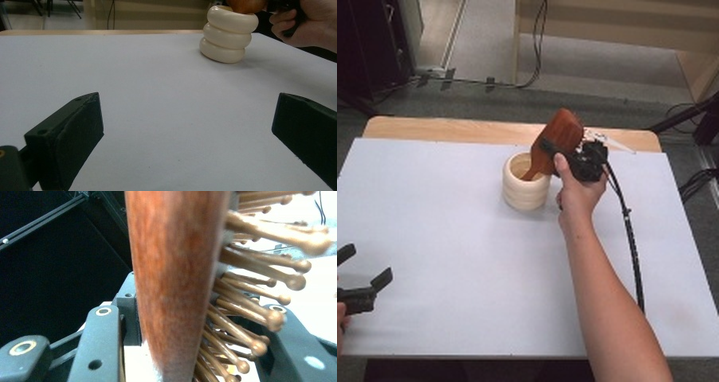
nearer the camera, pixel (x=84, y=249) or pixel (x=43, y=239)	pixel (x=43, y=239)
nearer the camera, pixel (x=68, y=249) or pixel (x=315, y=349)	pixel (x=315, y=349)
nearer the camera, pixel (x=59, y=211) or pixel (x=101, y=211)	pixel (x=59, y=211)
pixel (x=296, y=326) z distance from camera	6.9cm
